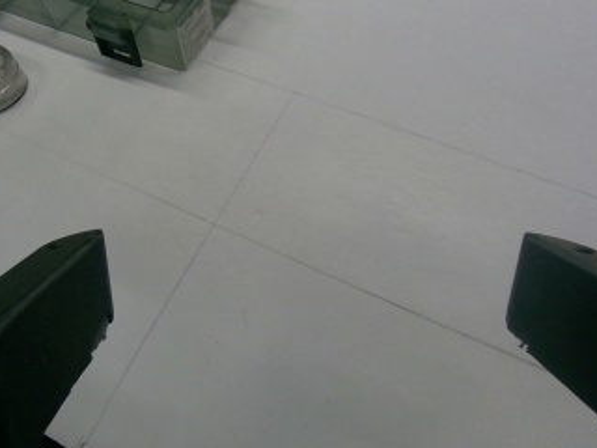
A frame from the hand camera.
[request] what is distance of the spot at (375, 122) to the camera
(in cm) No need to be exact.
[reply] 23 centimetres.
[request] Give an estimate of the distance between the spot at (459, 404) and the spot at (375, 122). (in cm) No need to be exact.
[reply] 14 centimetres.
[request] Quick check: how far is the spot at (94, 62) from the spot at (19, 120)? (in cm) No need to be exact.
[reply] 6 centimetres.
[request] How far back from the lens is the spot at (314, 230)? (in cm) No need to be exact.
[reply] 20 centimetres.
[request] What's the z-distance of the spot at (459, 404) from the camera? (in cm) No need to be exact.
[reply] 17 centimetres.
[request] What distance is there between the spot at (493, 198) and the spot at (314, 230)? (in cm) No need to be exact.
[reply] 9 centimetres.
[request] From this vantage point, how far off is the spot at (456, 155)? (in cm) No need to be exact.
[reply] 22 centimetres.
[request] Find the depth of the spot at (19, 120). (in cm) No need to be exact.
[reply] 22 centimetres.
